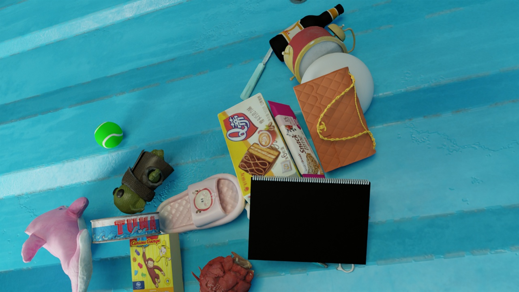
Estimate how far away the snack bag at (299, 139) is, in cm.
76.2
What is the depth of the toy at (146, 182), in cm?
81.1
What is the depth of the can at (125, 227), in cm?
74.1
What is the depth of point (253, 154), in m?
0.724
